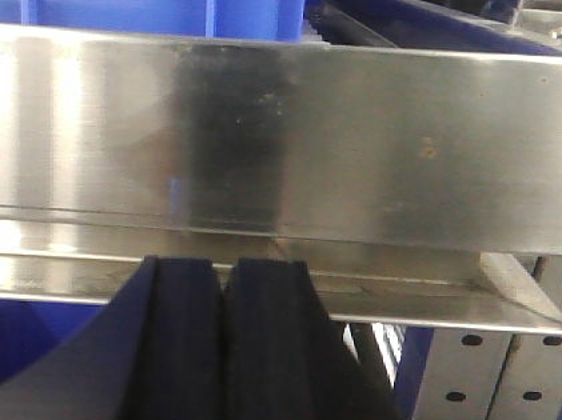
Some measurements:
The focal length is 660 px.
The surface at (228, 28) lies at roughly 25 cm from the camera.
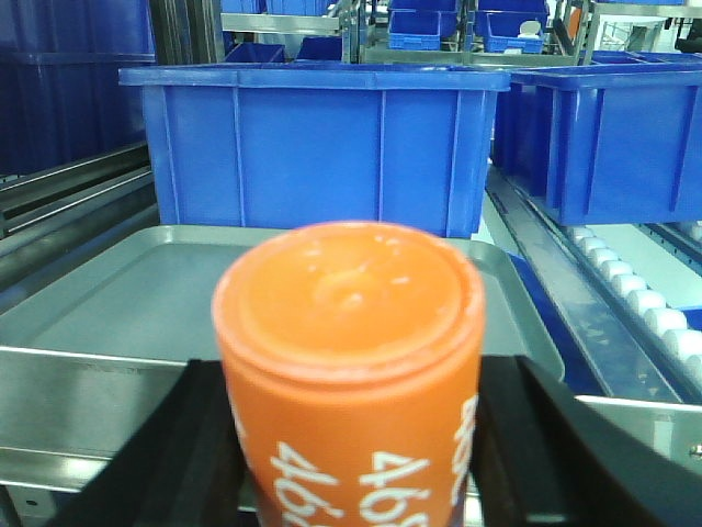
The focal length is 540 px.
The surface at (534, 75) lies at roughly 69 cm from the camera.
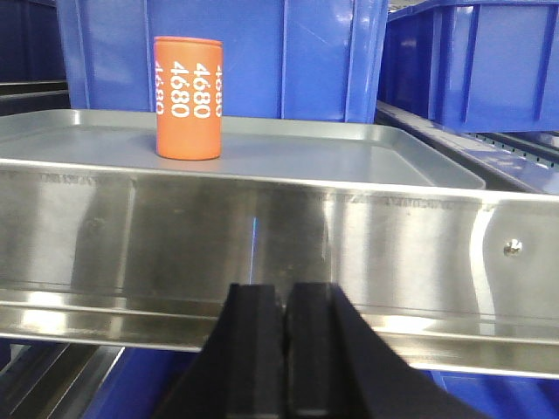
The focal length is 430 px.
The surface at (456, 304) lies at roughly 21 cm from the camera.
